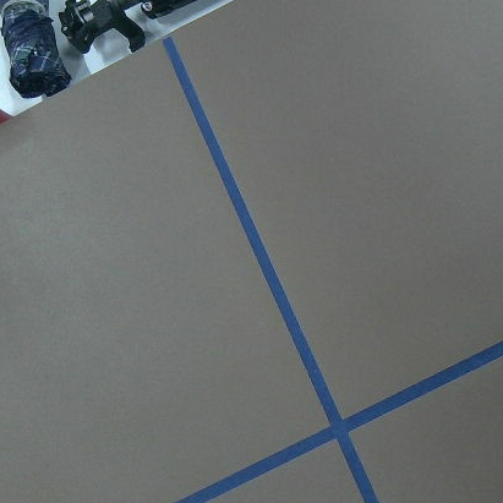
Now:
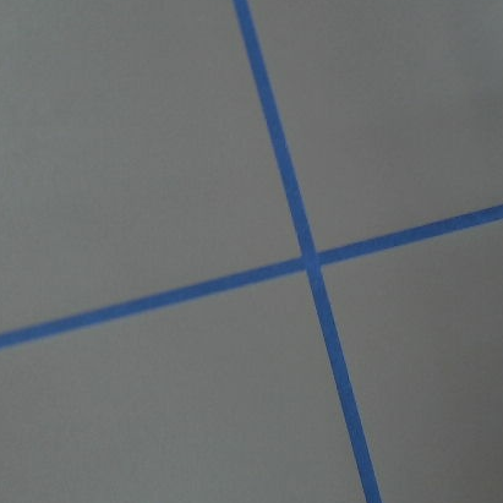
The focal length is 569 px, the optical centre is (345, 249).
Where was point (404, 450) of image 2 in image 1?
out of view
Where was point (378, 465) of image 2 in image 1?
out of view
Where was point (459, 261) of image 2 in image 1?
[467, 404]
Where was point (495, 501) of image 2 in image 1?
out of view
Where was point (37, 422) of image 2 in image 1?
out of view
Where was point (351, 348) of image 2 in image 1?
[390, 502]
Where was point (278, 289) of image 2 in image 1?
[316, 459]
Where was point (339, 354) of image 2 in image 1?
out of view
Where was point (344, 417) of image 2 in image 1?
out of view
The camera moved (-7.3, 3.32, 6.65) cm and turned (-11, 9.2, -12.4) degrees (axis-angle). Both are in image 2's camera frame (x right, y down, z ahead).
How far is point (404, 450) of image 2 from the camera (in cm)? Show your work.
Same point in image 1: out of view, so can't triangulate
Depth by eye ≈ 38.0 cm
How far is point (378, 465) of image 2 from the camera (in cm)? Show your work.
Same point in image 1: out of view, so can't triangulate
Depth by eye ≈ 37.9 cm
